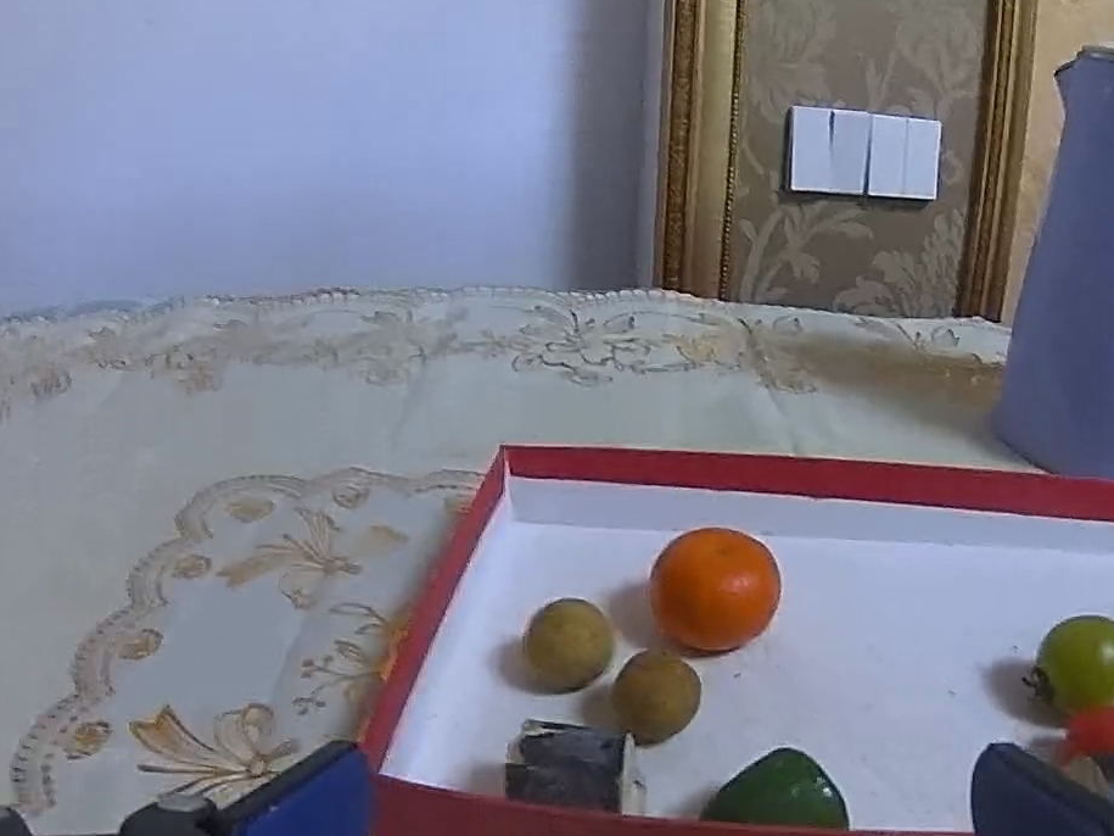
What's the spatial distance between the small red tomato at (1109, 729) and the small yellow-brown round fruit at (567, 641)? About 16.5 centimeters.
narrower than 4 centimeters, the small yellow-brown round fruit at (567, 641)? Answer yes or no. Yes.
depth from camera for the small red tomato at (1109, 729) About 24.1 centimeters.
